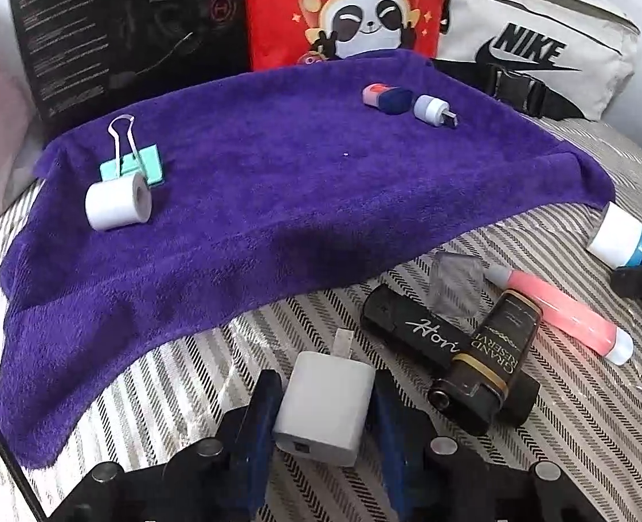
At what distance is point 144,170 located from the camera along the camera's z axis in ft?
0.671

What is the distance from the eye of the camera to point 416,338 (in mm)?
127

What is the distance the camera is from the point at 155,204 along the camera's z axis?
0.197 m

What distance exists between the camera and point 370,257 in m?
0.151

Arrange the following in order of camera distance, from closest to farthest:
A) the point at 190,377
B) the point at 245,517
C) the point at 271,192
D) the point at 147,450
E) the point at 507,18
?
1. the point at 245,517
2. the point at 147,450
3. the point at 190,377
4. the point at 271,192
5. the point at 507,18

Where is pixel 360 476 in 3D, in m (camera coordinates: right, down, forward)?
(0.013, 0.072, 0.102)

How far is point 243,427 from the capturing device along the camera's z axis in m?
0.083

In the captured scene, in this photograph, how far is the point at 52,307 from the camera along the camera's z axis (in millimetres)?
103

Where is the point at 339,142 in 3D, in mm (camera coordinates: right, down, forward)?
(13, -85, 241)

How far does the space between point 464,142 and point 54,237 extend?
285 millimetres

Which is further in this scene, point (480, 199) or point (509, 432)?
point (480, 199)

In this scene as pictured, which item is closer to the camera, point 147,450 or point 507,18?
point 147,450

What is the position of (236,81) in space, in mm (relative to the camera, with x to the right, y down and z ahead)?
(-72, -155, 267)

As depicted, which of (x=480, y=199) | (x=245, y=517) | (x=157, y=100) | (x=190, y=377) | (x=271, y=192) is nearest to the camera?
(x=245, y=517)

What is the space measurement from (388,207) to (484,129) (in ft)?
0.583

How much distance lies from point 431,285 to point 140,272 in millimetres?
124

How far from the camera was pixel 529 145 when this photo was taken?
0.714 ft

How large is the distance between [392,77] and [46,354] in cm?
34.6

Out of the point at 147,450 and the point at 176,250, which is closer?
the point at 147,450

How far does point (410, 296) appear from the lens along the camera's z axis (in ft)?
0.503

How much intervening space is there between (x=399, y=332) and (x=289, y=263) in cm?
5.0

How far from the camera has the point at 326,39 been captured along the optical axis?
299mm

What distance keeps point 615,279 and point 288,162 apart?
21.8 centimetres
